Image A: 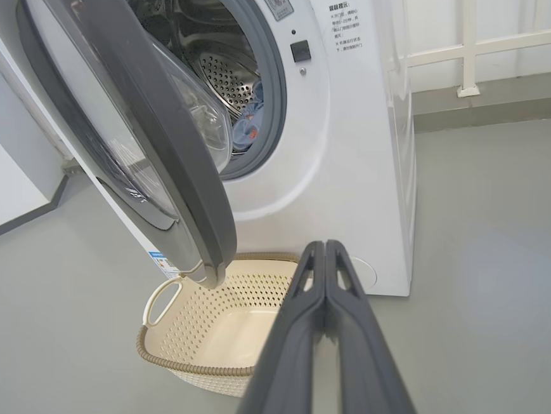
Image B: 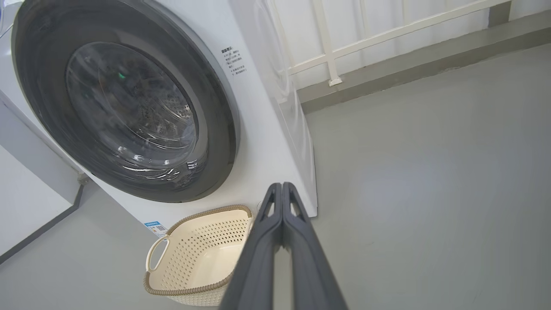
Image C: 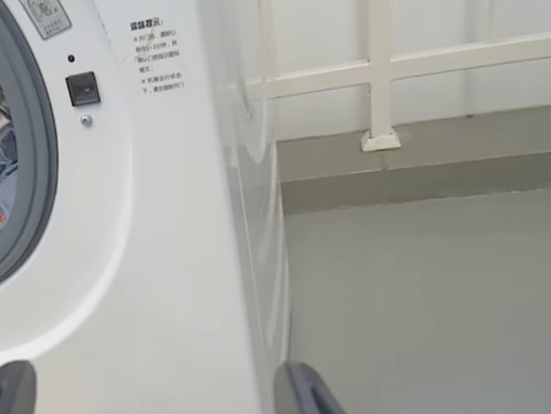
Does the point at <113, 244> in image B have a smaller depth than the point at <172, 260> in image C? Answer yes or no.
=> No.
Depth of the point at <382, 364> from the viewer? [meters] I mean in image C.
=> 0.814
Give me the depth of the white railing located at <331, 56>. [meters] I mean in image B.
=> 1.065
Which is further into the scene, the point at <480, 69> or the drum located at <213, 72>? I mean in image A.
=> point at <480, 69>
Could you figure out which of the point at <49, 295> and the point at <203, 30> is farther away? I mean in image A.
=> point at <49, 295>
